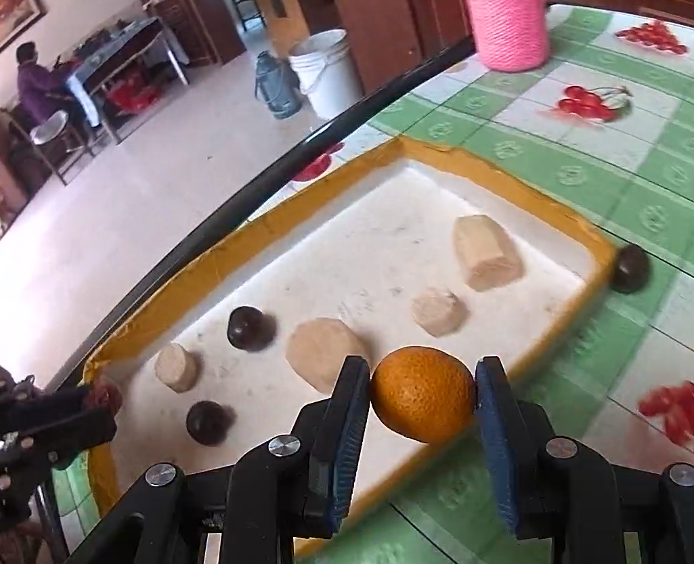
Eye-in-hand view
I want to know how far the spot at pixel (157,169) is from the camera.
Looks like 232.1 cm.

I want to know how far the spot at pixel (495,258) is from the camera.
Looks like 20.4 cm.

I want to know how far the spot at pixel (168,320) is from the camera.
Looks like 27.7 cm.

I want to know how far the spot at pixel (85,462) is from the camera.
Looks like 20.2 cm.

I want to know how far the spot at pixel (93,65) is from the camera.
Looks like 260.8 cm.

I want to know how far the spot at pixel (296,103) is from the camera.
Looks like 204.9 cm.

